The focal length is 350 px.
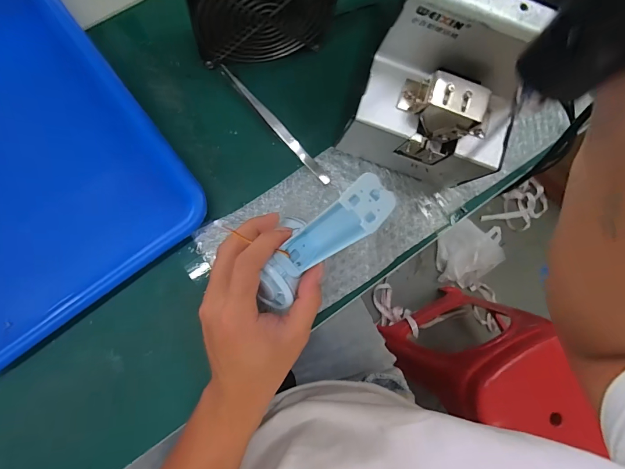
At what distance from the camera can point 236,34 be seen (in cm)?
29.8

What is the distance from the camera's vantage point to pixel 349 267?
1.098 feet

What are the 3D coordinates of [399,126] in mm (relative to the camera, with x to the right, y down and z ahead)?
(66, -83, 277)

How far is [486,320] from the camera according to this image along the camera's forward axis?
3.651ft

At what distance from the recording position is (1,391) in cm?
28.4

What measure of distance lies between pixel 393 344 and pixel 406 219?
2.160 feet

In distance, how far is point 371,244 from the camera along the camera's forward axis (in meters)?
0.34

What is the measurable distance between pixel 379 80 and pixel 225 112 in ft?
0.49

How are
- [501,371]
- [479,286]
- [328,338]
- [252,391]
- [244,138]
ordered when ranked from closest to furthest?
[252,391], [244,138], [328,338], [501,371], [479,286]

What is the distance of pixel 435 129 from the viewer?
10.91 inches

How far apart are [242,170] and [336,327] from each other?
0.26 meters

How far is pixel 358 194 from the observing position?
193 millimetres

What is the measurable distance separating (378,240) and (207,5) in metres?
0.23

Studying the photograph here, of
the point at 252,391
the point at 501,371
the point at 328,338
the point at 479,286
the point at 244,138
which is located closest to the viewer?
the point at 252,391

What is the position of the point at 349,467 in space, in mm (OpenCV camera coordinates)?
(30, 188, 287)

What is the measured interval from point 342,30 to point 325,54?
2.8 centimetres

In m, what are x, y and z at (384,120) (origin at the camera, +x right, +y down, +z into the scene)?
(0.055, -0.087, 0.275)

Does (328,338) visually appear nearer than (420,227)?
No

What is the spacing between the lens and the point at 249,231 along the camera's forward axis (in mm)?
266

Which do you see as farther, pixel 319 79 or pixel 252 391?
pixel 319 79

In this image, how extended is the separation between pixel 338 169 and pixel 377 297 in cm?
79.6

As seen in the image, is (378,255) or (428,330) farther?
(428,330)

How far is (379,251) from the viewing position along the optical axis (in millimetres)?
337
